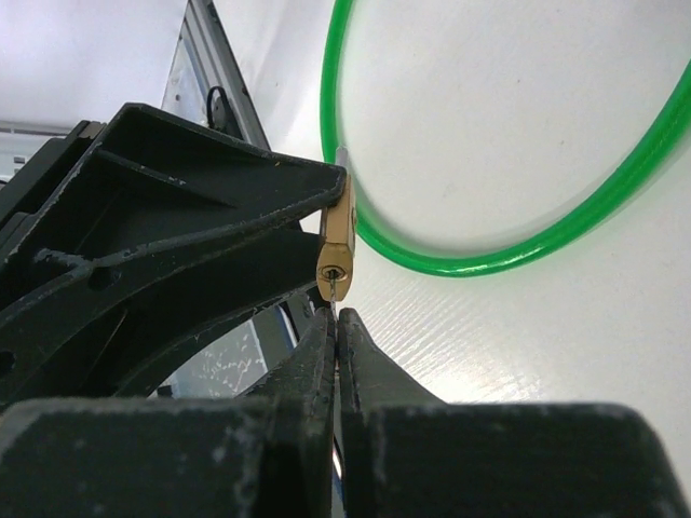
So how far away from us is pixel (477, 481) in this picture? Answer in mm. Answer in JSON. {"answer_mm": 31}
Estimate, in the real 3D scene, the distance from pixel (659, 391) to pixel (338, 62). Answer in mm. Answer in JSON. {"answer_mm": 318}
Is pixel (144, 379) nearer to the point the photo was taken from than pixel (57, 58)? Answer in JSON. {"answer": true}
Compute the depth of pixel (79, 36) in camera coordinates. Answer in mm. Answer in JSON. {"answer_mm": 646}
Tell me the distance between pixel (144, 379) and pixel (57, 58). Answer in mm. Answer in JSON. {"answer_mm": 687}
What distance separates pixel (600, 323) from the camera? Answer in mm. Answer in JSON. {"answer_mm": 222}
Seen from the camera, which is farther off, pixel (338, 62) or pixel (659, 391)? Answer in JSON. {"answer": "pixel (338, 62)"}
